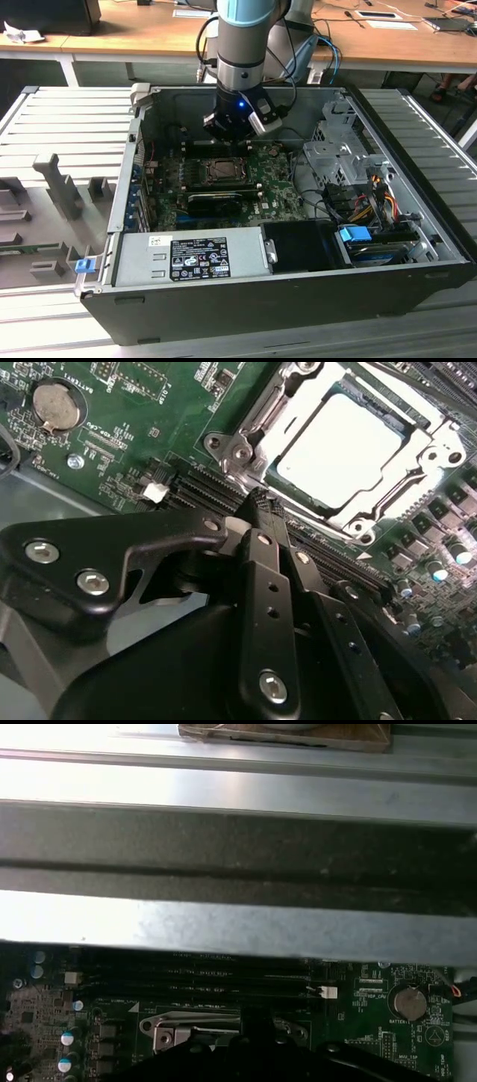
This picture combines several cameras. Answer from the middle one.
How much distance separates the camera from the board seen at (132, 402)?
Approximately 0.152 meters.

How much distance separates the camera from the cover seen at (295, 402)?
Approximately 0.142 meters.

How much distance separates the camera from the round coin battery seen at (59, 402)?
Approximately 0.148 meters.

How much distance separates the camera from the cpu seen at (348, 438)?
Approximately 0.148 meters.

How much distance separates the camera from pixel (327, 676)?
Approximately 0.079 meters.

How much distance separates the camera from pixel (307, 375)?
Approximately 0.136 meters.

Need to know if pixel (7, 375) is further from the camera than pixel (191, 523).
Yes.

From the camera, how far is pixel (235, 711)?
Approximately 0.061 meters.

